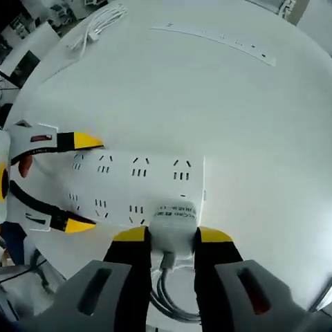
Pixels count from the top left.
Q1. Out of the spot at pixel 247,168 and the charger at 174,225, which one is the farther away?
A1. the spot at pixel 247,168

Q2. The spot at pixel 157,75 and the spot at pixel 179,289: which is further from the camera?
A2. the spot at pixel 157,75

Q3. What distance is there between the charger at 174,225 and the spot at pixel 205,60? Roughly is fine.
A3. 26 cm

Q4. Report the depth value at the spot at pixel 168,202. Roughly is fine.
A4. 14 cm

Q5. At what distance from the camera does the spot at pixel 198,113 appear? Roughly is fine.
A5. 19 cm

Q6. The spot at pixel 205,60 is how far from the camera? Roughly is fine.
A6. 20 cm

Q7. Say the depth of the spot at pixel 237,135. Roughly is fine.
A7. 18 cm

